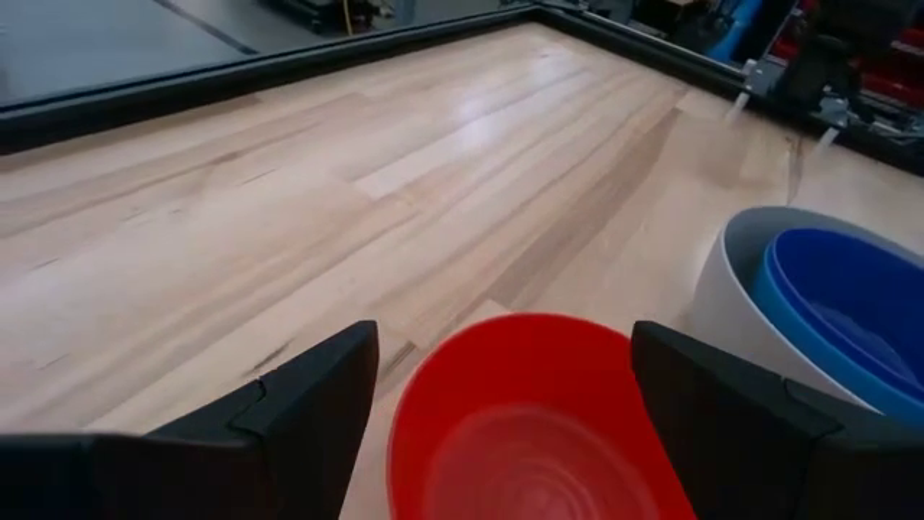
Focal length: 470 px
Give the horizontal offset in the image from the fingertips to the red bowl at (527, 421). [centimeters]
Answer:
1.6 cm right.
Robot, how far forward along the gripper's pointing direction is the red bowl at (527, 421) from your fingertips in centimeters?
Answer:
Approx. 6.6 cm.
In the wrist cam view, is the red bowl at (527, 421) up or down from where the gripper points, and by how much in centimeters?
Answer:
7.4 cm down.
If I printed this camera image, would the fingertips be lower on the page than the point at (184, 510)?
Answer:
No.
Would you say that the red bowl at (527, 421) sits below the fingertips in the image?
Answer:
Yes.
